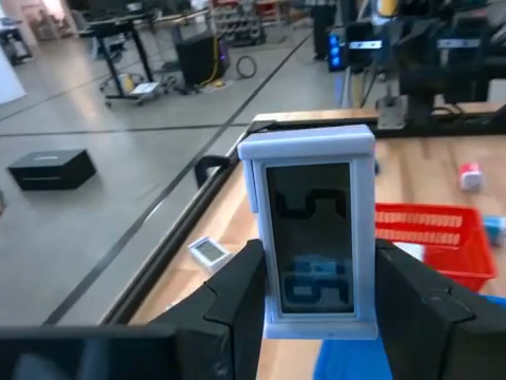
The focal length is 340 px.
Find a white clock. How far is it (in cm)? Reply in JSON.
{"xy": [307, 165], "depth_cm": 9.3}
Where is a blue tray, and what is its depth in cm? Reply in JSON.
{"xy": [351, 359], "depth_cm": 31.7}
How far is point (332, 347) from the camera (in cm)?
29.0
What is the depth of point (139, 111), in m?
3.813
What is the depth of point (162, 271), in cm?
46.2
